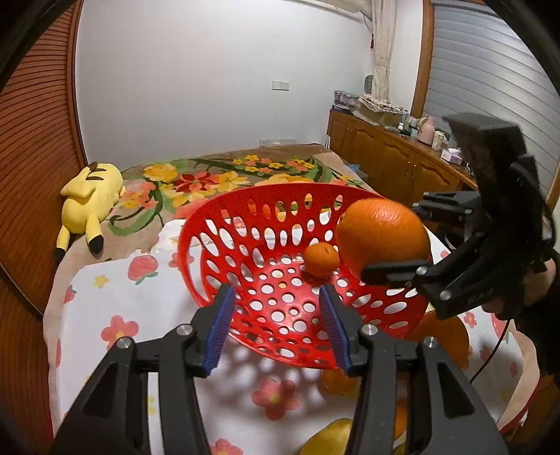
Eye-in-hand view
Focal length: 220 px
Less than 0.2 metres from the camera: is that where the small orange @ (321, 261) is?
no
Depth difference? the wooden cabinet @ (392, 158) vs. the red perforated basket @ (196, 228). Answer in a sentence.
The distance from the camera to the wooden cabinet @ (392, 158) exceeds that to the red perforated basket @ (196, 228) by 1.211 metres.
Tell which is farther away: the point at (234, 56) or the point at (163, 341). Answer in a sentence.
Of the two, the point at (234, 56) and the point at (163, 341), the farther is the point at (234, 56).
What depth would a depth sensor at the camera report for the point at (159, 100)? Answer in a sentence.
In this image, the depth of the point at (159, 100) is roughly 1.333 metres.
